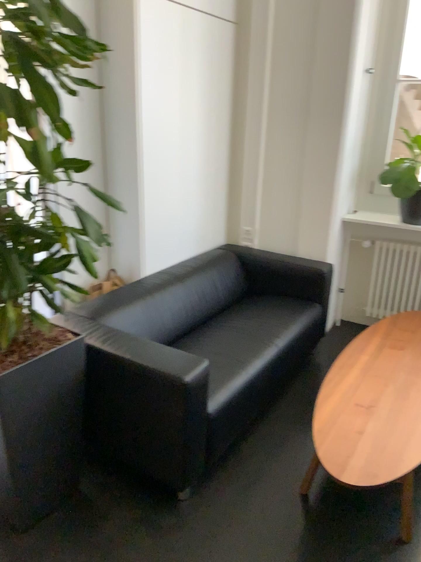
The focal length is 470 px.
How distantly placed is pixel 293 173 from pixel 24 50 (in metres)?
2.29

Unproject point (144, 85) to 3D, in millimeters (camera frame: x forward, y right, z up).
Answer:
(2512, -348, 1013)

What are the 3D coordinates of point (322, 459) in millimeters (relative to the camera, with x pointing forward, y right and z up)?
(1721, 414, -675)

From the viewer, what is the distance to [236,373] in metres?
2.23

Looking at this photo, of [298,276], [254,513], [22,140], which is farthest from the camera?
[298,276]

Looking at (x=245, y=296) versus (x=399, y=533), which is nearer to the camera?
(x=399, y=533)

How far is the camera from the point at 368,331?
2.77m

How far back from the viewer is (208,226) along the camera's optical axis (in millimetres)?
3475

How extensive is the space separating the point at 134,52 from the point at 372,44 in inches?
71.4

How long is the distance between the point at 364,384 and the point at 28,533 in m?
1.57

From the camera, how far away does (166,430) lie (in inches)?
72.3

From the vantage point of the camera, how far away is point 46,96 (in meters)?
1.26

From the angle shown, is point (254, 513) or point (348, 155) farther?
point (348, 155)

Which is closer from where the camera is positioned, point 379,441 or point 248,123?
point 379,441

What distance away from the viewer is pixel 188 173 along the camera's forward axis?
3.10m

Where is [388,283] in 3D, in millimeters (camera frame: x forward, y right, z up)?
(3453, 1315, -62)

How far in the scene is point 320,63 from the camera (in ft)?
9.76

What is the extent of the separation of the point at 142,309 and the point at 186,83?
56.4 inches

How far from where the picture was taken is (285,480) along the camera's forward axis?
2137 mm

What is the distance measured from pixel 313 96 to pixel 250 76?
463mm

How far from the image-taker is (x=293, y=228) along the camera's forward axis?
132 inches

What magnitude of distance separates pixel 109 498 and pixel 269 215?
2.17 meters

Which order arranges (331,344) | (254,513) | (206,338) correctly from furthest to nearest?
(331,344) > (206,338) > (254,513)
